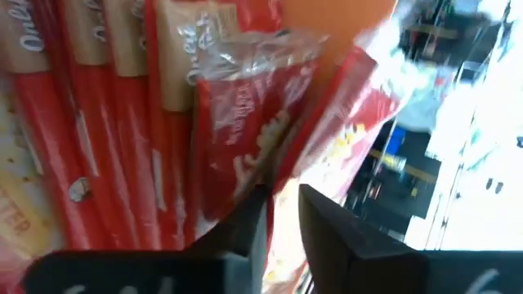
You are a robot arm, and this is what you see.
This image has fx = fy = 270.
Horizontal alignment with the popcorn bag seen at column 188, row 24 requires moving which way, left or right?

left

